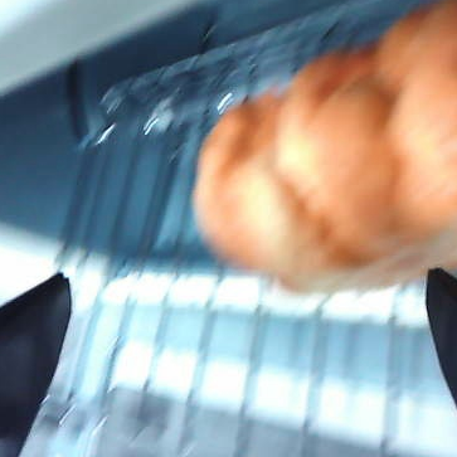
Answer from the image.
Compute the up-down displacement of the bread from the gripper's pointing axis in the tool frame. Answer in meters. Round it.
up: 0.03 m
So is the bread left of the fingers, or right of them?
right
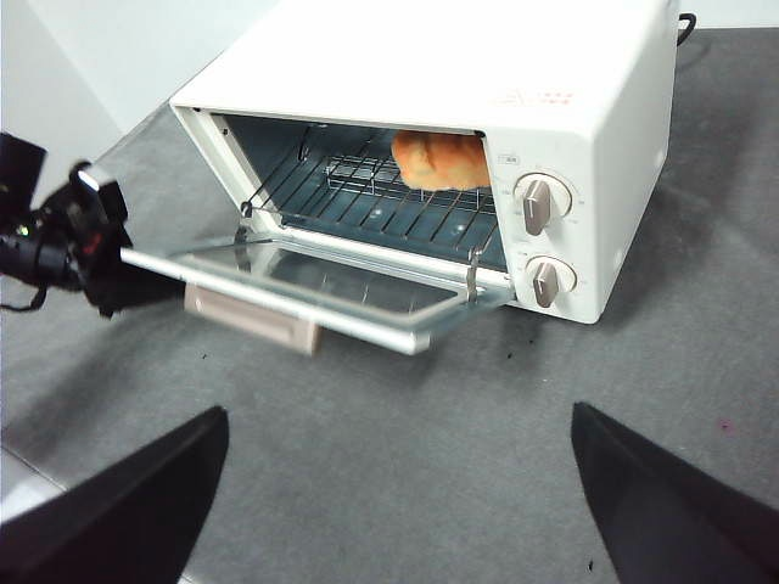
So is the orange bread at column 441, row 162 left of the fingers, or right of them?
right
